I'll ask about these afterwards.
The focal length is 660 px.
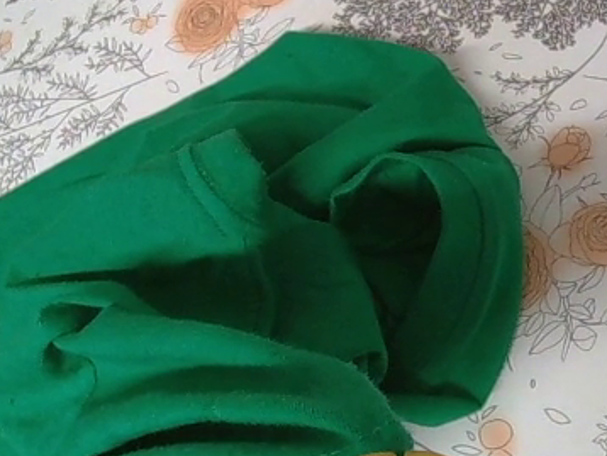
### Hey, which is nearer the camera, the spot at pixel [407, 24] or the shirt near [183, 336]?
The shirt near [183, 336] sits closer.

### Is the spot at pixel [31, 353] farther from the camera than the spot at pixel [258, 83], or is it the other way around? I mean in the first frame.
Probably the spot at pixel [258, 83].

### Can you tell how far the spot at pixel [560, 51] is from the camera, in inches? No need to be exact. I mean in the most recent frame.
Roughly 11 inches.

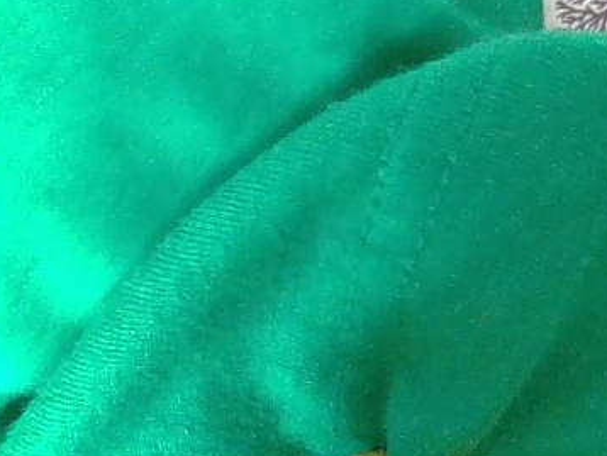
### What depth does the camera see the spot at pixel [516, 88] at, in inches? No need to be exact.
3 inches, roughly.

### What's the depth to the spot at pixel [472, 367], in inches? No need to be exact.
The camera is 3 inches from the spot at pixel [472, 367].

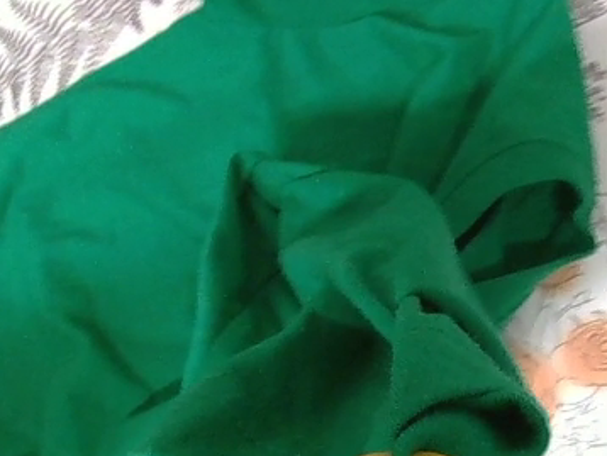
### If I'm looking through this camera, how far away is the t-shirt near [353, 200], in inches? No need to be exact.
11 inches or so.

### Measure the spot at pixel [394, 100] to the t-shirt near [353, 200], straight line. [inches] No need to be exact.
About 3 inches, straight-line.

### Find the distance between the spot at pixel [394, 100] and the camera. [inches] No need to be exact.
12 inches from the camera.

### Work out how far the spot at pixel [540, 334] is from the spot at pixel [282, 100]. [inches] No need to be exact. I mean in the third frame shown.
It's about 7 inches.

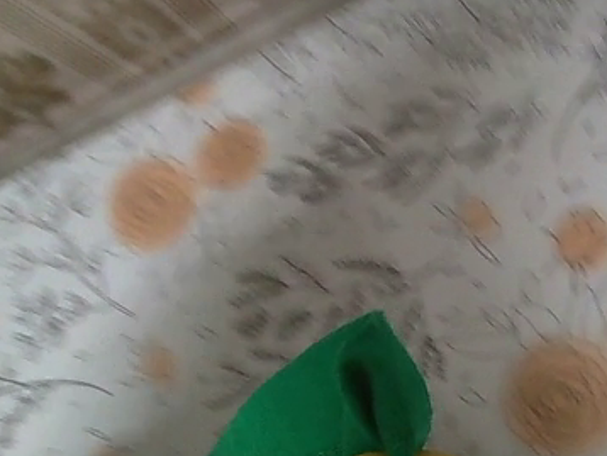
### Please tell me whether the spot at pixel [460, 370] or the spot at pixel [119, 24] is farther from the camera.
That would be the spot at pixel [119, 24].

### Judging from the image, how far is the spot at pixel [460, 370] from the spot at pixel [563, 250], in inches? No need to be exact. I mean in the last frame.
That's roughly 2 inches.

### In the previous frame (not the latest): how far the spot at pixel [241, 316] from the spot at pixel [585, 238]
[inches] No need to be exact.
6 inches or so.

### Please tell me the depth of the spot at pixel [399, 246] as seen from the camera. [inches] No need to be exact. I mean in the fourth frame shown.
Maybe 10 inches.

